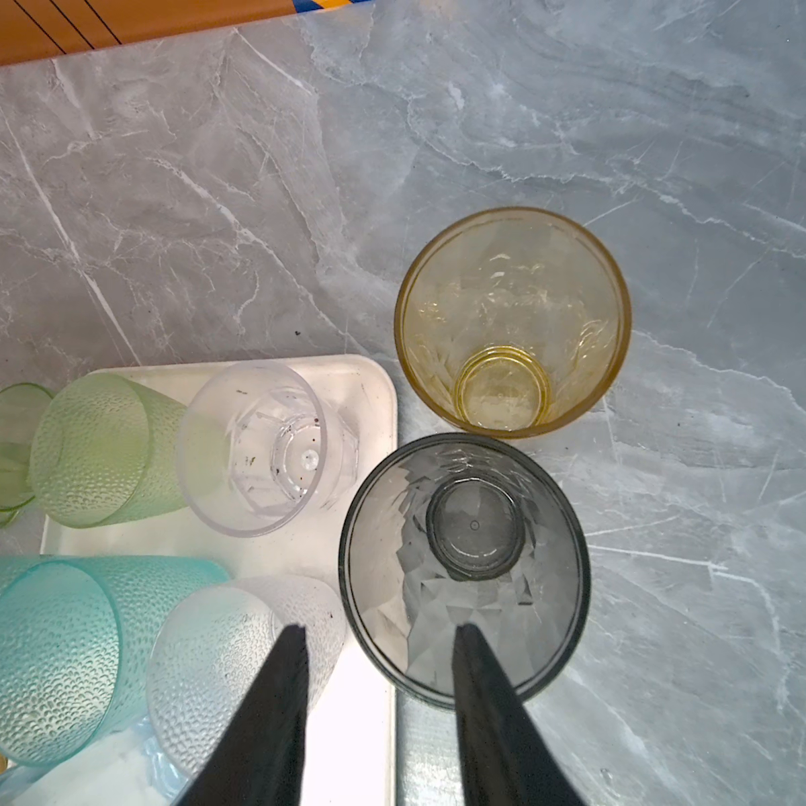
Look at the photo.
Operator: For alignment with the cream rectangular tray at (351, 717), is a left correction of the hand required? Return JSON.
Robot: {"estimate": true}
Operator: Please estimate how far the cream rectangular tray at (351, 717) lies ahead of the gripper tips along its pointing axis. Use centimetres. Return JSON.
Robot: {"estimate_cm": 10.1}
